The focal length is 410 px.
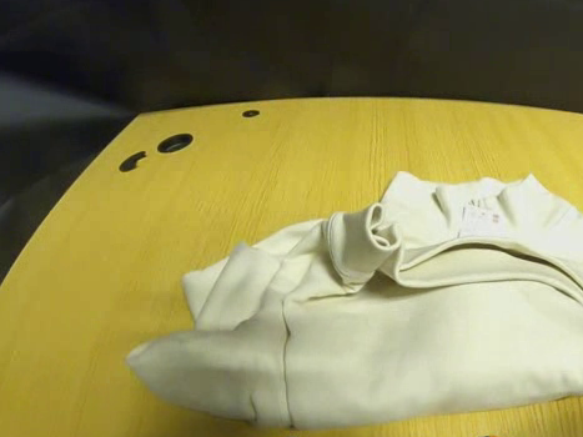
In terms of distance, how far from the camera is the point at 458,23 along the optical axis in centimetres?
47.3

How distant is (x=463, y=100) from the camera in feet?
1.87

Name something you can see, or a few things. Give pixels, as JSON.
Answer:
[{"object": "garment", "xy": [452, 336]}]

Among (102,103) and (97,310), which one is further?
(102,103)

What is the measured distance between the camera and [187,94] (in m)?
0.63

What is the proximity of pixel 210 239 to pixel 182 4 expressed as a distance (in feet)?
1.34

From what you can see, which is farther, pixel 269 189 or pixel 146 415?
pixel 269 189

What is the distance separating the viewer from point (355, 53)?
0.54 m

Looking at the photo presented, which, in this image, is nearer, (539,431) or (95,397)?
(539,431)

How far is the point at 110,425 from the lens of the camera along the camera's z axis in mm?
244

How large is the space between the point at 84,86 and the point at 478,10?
0.65 m

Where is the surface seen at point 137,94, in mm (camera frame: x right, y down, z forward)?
(-274, -245, 628)

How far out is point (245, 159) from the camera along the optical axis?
0.50 metres

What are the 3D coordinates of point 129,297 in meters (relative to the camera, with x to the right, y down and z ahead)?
(-0.154, 0.076, 0.345)

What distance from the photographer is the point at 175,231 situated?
40.9cm

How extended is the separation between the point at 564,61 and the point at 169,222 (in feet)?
2.01

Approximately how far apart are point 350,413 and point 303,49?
0.54 meters

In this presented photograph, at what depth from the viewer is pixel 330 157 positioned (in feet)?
1.58
